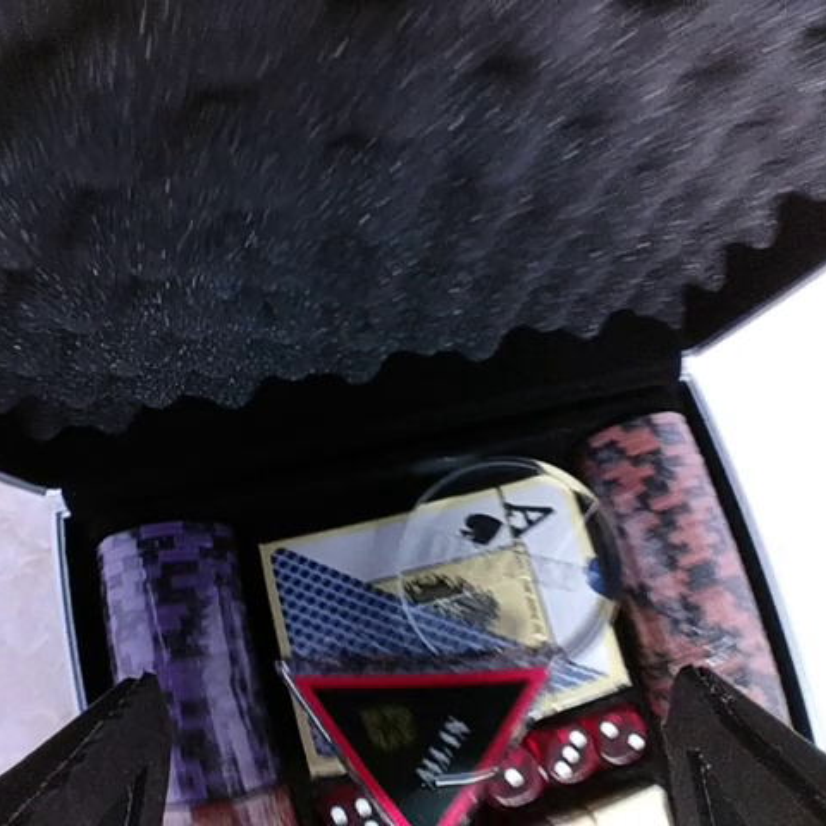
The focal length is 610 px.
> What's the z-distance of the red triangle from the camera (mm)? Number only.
136
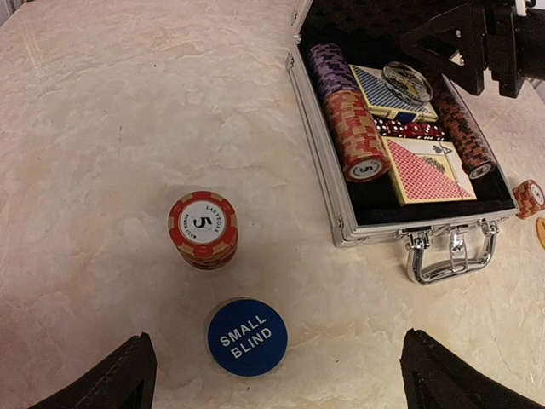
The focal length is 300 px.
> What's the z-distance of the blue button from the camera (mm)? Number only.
173
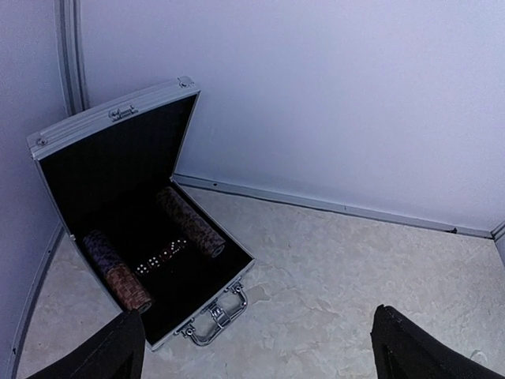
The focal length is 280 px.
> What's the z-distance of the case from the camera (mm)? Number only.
289
